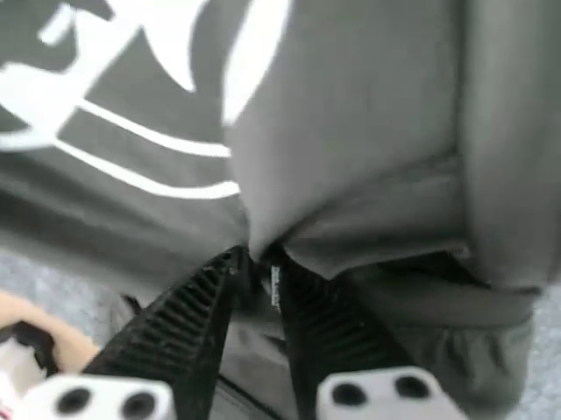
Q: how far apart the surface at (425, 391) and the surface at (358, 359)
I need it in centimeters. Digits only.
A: 1.5
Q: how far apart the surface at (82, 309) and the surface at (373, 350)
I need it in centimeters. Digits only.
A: 11.4
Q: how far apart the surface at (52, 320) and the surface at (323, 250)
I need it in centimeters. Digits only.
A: 11.4
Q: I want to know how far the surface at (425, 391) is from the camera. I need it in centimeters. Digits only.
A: 7.5
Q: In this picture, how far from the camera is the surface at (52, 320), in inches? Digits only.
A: 6.2
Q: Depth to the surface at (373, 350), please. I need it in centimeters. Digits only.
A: 8.7
